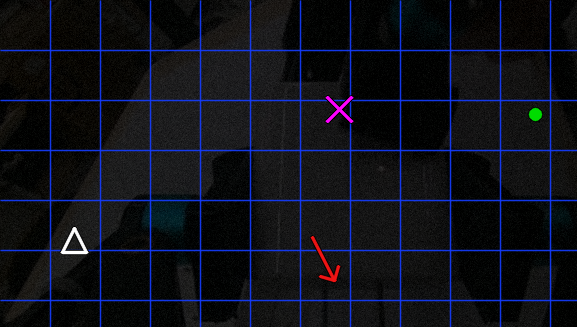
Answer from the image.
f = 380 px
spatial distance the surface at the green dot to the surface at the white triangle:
46.1 cm
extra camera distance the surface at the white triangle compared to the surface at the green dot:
23.3 cm
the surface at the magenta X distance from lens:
9.7 cm
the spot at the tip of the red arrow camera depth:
8.6 cm
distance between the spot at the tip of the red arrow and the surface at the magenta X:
4.2 cm
